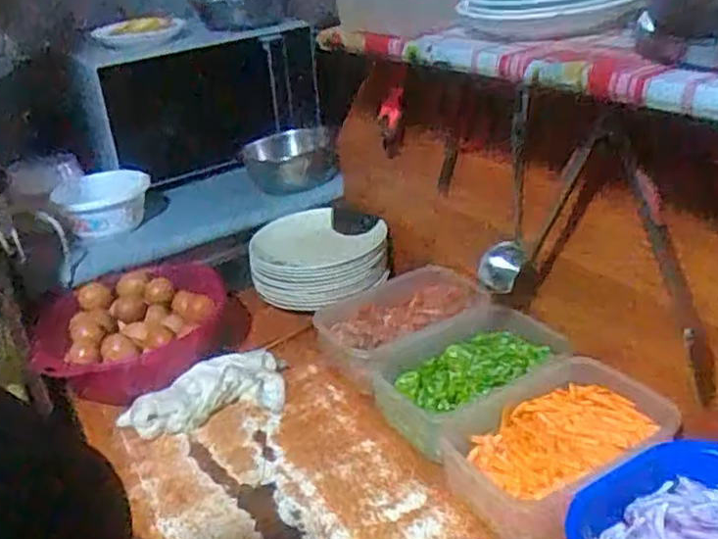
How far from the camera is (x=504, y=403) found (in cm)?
81.7

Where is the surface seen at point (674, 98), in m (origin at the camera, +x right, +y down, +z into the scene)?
(0.222, -0.121, 0.502)

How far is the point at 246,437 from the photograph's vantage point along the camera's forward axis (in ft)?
2.90

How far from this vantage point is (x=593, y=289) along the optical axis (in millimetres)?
813

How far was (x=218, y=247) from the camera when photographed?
3.743 ft

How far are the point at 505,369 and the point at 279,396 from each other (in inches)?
11.73

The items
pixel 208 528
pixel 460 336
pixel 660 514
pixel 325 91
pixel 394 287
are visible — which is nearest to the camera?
pixel 660 514

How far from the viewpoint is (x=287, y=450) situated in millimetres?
849

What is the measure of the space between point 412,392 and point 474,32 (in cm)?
42.9

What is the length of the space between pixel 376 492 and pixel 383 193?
55.0cm

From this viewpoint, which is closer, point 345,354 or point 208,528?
point 208,528

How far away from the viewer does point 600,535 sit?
26.10 inches

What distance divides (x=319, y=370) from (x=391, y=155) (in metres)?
0.36

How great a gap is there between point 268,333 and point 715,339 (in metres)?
0.66

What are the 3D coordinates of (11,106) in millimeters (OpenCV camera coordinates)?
(-719, -337, 1390)

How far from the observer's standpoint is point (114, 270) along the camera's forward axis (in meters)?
1.12

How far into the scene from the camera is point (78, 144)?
136.8 cm

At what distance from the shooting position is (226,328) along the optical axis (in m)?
1.14

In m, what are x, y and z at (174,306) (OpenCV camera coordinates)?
(-0.283, 0.056, 1.052)

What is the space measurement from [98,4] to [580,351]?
105.3 cm

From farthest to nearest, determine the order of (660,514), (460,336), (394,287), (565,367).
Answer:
(394,287) → (460,336) → (565,367) → (660,514)

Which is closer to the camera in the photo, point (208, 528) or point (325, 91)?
point (208, 528)

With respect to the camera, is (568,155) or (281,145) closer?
(568,155)
